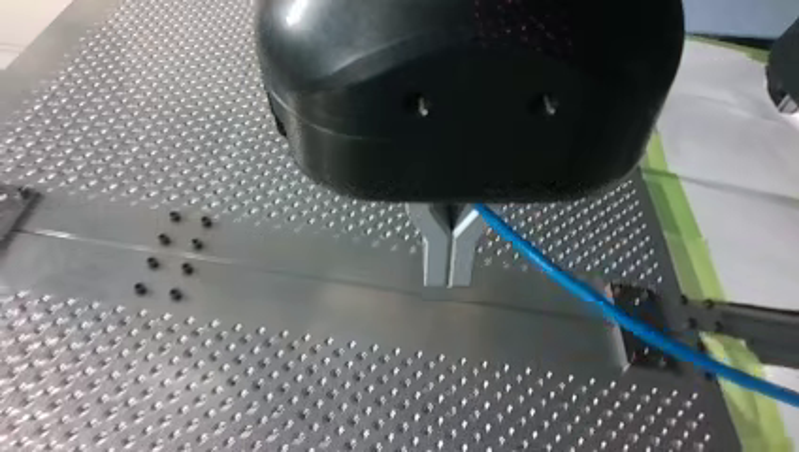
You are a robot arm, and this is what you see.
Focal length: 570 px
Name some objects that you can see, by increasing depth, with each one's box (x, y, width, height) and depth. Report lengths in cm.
1. green tape: [641, 134, 152, 318], 52.3 cm
2. black metal bracket: [611, 284, 67, 87], 58.9 cm

